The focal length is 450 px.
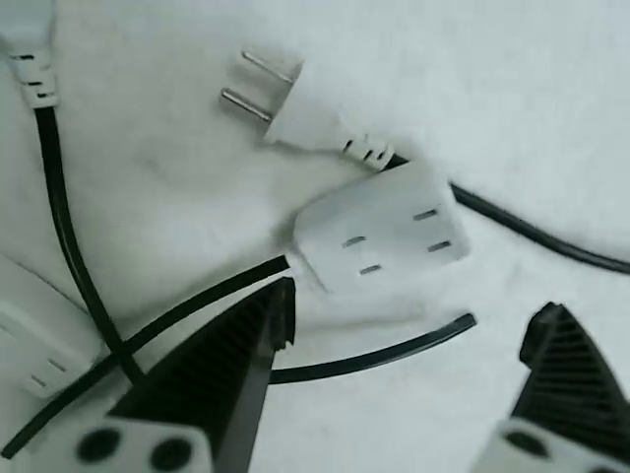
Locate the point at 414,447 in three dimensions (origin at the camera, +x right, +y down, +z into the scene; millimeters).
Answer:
(49, 102, 211)

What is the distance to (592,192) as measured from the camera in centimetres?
15.1

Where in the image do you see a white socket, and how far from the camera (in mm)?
(382,239), 136 mm

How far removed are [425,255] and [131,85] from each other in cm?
10.6

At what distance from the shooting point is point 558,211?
15.5cm

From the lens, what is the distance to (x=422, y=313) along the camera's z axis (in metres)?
0.178

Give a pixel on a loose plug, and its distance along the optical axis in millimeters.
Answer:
[289,116], 131 millimeters

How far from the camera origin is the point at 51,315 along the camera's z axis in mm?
164

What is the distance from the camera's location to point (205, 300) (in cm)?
16.4

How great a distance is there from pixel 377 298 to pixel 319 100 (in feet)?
0.272

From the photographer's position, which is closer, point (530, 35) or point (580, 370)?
point (580, 370)

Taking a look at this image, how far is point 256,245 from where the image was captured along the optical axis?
0.166m

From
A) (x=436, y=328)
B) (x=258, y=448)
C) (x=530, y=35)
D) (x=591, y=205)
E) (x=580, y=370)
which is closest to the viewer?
(x=580, y=370)

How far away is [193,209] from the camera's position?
0.160 m

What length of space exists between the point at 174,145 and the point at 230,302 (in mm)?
64

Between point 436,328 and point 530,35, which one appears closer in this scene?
point 530,35

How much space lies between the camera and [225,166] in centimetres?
15.2

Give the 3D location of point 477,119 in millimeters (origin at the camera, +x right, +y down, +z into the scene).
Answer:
(54, -35, 144)

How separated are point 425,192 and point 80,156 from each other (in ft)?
0.376
